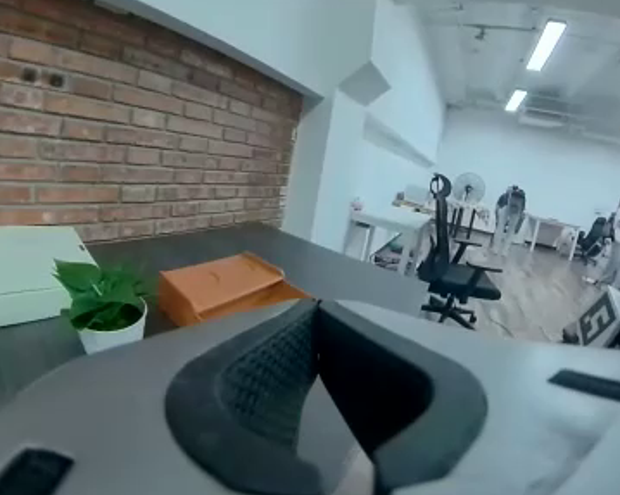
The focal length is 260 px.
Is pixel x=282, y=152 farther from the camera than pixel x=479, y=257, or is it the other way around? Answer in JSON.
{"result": "pixel x=479, y=257"}
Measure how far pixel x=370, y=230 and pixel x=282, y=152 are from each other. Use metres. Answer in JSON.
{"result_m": 1.64}
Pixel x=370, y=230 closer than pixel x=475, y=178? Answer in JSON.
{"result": true}
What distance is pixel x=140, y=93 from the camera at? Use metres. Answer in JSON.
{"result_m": 0.61}
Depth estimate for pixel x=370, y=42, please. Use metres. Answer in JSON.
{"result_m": 0.97}
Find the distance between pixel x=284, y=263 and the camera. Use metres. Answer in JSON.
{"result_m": 0.89}
